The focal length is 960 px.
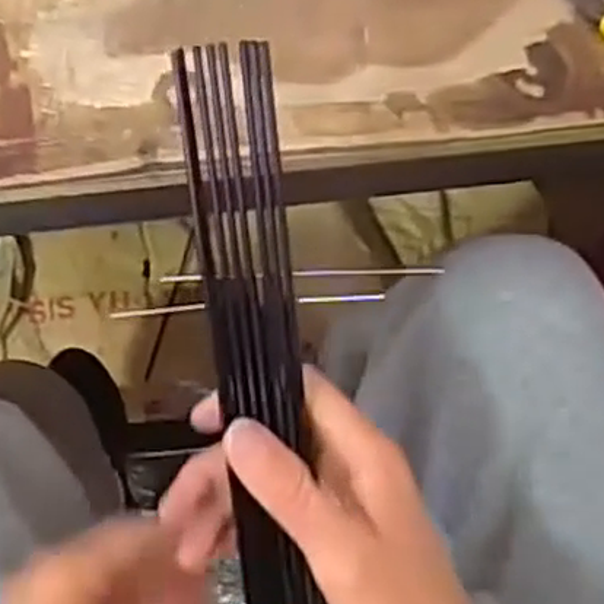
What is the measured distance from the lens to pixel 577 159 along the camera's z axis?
1.154 metres

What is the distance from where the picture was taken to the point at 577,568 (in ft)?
1.460

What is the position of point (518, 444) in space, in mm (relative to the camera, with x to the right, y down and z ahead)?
(98, 64, 460)

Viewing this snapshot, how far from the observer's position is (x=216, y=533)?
388 mm

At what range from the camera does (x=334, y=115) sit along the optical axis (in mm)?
444

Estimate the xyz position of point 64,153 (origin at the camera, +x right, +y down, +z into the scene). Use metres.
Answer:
(-0.112, -0.070, 0.440)

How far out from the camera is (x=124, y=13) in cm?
47.1

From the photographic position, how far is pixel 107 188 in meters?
0.446

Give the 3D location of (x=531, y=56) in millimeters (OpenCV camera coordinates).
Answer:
(109, -117, 460)

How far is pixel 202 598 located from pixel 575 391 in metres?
0.193

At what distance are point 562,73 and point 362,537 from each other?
0.785 ft

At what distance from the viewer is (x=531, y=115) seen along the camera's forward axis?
44.8cm

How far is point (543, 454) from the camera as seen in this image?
45.5 cm

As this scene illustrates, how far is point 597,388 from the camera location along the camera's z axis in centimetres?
46.3

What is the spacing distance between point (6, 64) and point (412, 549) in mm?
295
